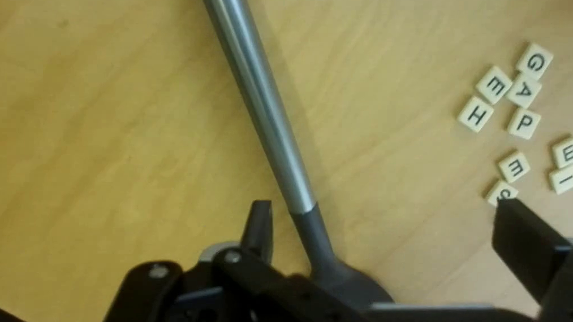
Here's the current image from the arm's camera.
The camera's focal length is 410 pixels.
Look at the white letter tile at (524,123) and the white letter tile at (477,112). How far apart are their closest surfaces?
1.9 centimetres
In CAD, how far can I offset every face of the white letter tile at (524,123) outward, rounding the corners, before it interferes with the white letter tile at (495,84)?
1.8 centimetres
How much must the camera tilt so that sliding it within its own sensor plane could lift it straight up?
68°
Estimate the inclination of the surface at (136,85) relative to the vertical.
90°
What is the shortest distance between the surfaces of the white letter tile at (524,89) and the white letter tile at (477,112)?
1.2 centimetres
